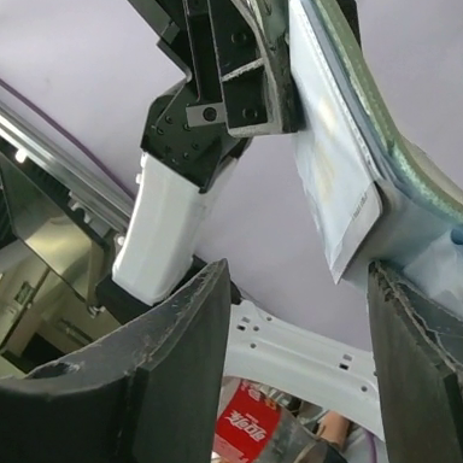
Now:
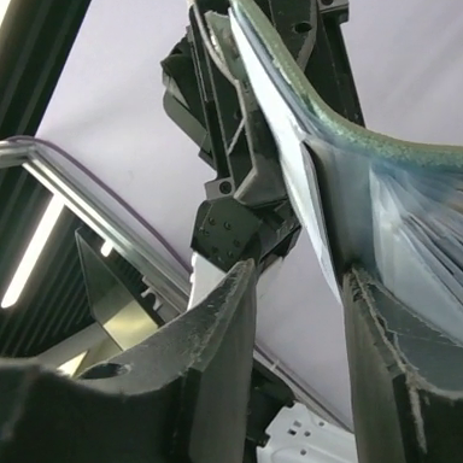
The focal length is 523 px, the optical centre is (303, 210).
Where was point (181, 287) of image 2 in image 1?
[113, 201]
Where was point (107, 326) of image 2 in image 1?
[31, 242]
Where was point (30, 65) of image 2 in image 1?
out of view
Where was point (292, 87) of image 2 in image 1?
moved
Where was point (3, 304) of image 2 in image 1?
out of view
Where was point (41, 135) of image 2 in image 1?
out of view
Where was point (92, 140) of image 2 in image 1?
out of view
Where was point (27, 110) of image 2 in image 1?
out of view
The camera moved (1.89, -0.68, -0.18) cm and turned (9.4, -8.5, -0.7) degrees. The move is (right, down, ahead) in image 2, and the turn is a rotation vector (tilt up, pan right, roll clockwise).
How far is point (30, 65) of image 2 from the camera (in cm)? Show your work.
Match in image 1: out of view, so can't triangulate
Depth by eye ≈ 230.8 cm
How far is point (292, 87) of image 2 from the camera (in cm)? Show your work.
Match in image 1: it moved, so can't triangulate
Depth by eye ≈ 12.6 cm
